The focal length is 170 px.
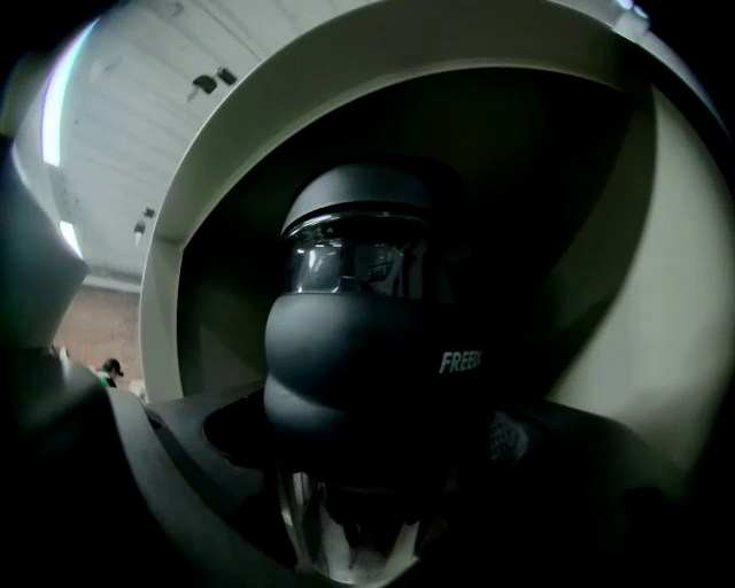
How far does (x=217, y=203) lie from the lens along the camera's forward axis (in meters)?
0.066

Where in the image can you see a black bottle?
[368,346]
